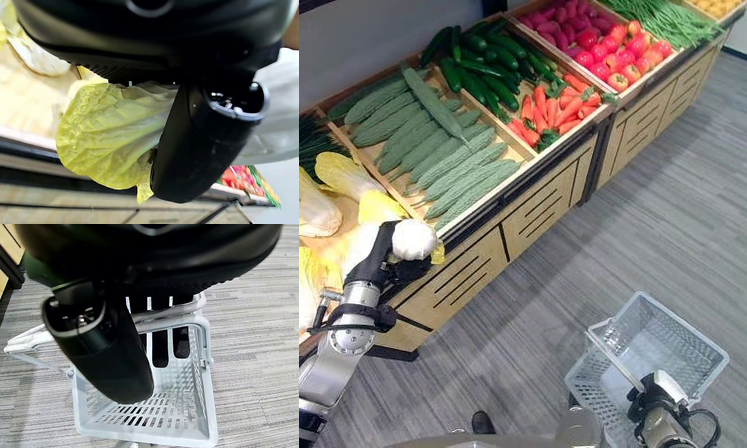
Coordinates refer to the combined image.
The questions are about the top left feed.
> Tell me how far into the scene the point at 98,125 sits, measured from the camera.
approx. 8.5 cm
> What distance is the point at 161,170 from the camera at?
approx. 8.5 cm
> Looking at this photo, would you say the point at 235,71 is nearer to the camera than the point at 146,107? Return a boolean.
true
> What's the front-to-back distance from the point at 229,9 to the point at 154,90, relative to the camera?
approx. 4.4 cm
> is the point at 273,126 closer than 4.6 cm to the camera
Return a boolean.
false
